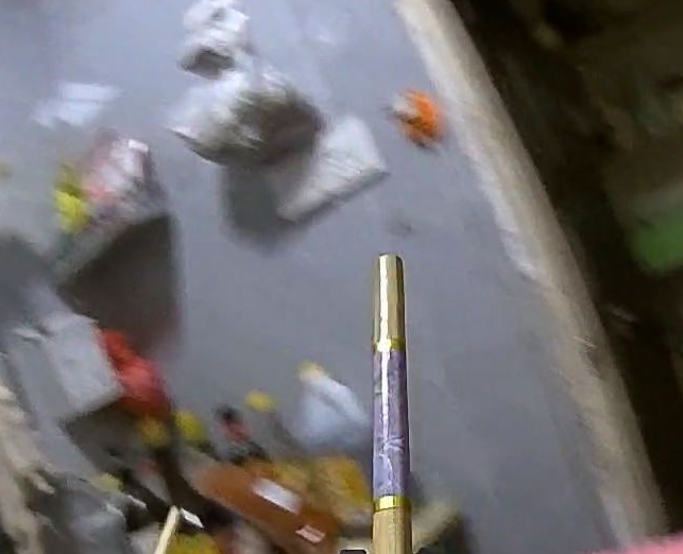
Report the depth value at the spot at pixel x=389, y=513. A rough figure will do.
4in
The spot at pixel x=597, y=311 — depth? A rough figure will do.
33in
What distance is the spot at pixel x=535, y=370 from the camera at? A rough figure will do.
32in
Let me know the depth of the spot at pixel x=273, y=196. A rough figure will do.
39in
Calculate the distance from the spot at pixel x=222, y=332 to the spot at pixel x=273, y=196. A rough figure will do.
10in
Which is closest to the camera between the spot at pixel x=222, y=332 and the spot at pixel x=425, y=7?
the spot at pixel x=425, y=7
If I drew a straight line from the spot at pixel x=389, y=513 to the spot at pixel x=425, y=7, how long would it be? A rough figure will do.
34in
From where this photo was taken, how far away is the spot at pixel x=74, y=259? A rough figure will do.
42in
